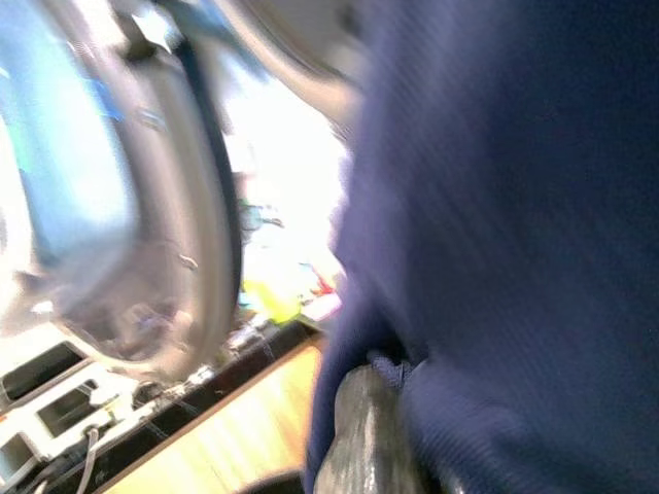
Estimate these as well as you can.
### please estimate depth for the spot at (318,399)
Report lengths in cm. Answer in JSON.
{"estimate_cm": 8.3}

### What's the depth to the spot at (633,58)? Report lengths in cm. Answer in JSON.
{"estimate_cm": 4.9}

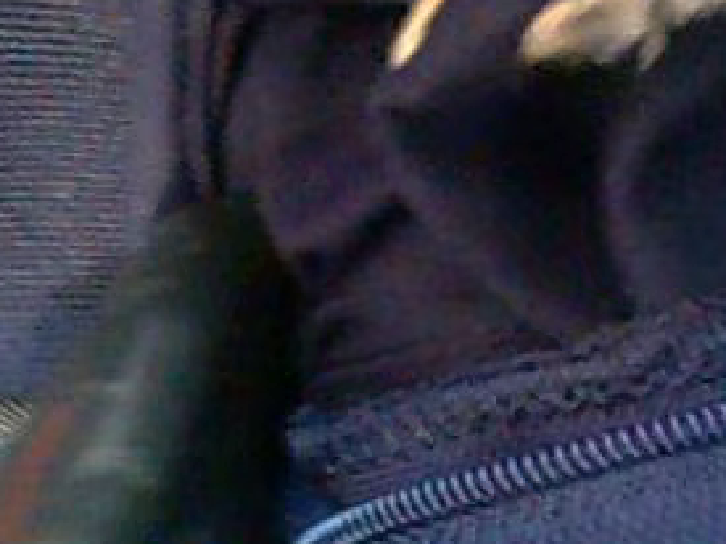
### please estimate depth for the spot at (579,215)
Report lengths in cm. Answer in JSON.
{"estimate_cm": 7.6}

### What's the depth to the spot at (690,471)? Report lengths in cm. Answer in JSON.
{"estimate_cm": 6.9}

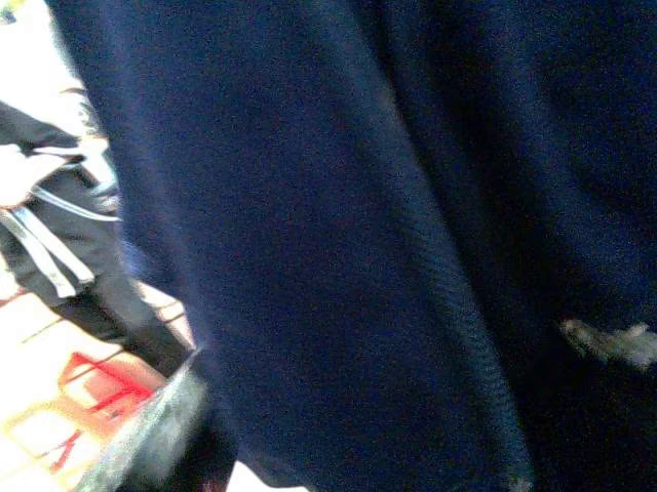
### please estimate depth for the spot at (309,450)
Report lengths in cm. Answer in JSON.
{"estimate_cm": 6.3}

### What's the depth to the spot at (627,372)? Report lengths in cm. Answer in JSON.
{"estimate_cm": 6.7}

